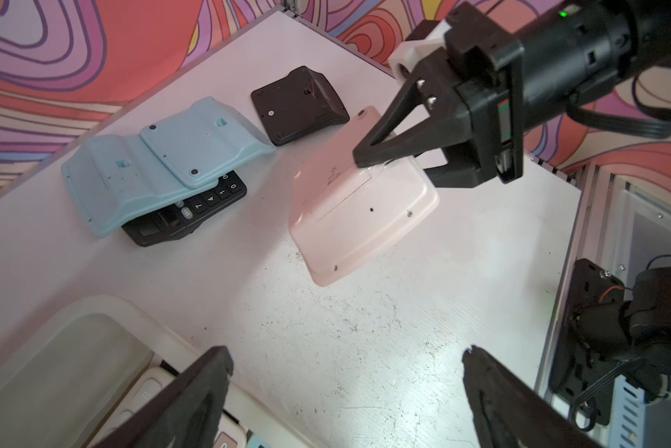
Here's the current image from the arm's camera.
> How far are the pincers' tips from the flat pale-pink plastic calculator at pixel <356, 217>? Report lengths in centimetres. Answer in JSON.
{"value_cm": 10.4}
